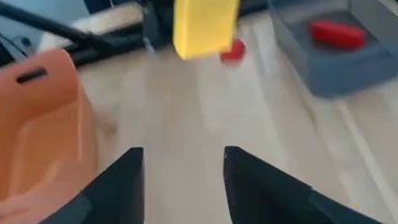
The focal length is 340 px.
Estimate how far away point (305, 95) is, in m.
0.470
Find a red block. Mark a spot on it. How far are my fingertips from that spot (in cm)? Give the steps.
Where the fingertips would meet: pixel (187, 162), depth ≈ 10.9 cm
Red block: pixel (336, 32), depth ≈ 48.7 cm
Ahead = object depth − fingertip depth = 48.7 − 10.9 = 37.8 cm
Right of the fingertips ≈ 25.3 cm
Down from the fingertips ≈ -12.4 cm
Distance = √(ahead² + right² + down²) = √(37.8² + 25.3² + (-12.4)²) = 47.1 cm
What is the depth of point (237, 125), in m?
0.474
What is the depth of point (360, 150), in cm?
39.2
